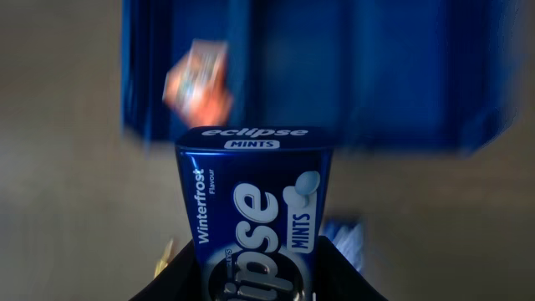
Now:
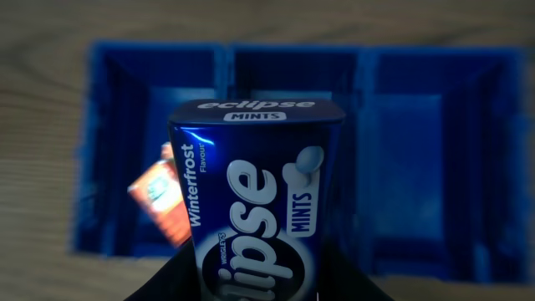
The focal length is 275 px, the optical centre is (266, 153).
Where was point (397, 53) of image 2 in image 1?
out of view
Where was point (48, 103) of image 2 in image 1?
[79, 14]
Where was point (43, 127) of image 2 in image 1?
[77, 37]
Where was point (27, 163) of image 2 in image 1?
[66, 71]
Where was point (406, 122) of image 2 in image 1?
[417, 13]
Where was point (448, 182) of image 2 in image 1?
[455, 66]
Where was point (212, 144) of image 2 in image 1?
moved
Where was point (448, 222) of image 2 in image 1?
[453, 103]
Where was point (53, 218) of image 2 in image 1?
[94, 118]
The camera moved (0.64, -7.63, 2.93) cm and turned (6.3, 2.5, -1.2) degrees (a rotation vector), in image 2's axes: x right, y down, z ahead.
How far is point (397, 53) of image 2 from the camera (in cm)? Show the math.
Same point in image 1: out of view, so can't triangulate
Estimated depth ≈ 19.3 cm
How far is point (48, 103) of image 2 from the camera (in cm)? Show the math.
Same point in image 1: (79, 14)
Lens distortion: small
Without the rotation = (79, 14) rotated by (-6.3, -2.5, 1.2) degrees = (73, 43)
Shift in y = 43 − 103 = -60 px
Pixels from centre = 43 − 153 = -110 px
Depth = (focal length × move down − pixels from centre × move ahead) ÷ shift = (275 × (-7.63) − (-110) × 2.93) ÷ (-60) = (-2098.25 − (-322.3)) ÷ (-60) = -1775.95 ÷ (-60) = 29.6 cm
